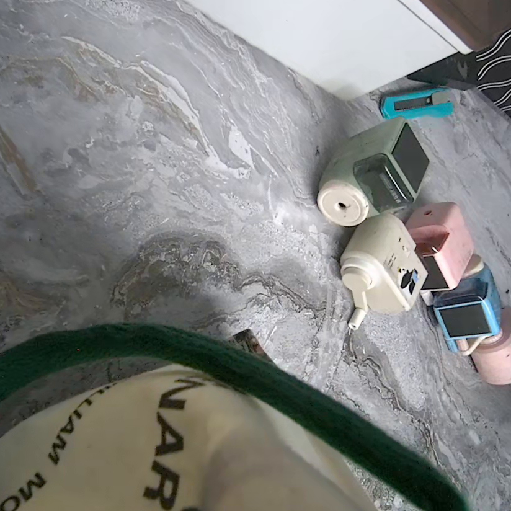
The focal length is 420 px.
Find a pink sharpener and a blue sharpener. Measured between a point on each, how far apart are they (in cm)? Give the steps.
Pink sharpener: at (436, 225), depth: about 45.3 cm
Blue sharpener: at (466, 305), depth: about 47.0 cm
Difference in the image plane: about 9.2 cm
Depth difference = 47.0 - 45.3 = 1.7 cm
Distance = sqrt(difference in the image plane^2 + depth difference^2) = sqrt(9.2^2 + 1.7^2) = 9.4 cm
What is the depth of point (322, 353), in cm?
40.7
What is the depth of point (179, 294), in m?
0.321
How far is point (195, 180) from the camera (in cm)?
33.2
